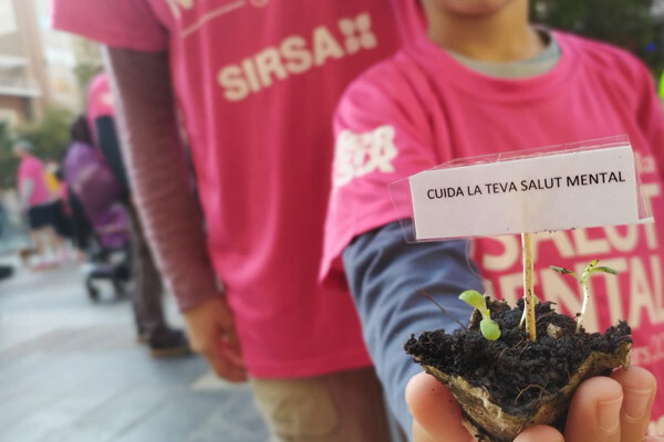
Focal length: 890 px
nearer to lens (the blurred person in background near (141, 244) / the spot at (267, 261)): spot at (267, 261)
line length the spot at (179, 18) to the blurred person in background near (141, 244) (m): 2.8
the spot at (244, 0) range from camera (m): 1.6
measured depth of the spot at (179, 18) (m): 1.6
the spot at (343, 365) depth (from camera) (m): 1.6
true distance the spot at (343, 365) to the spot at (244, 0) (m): 0.7
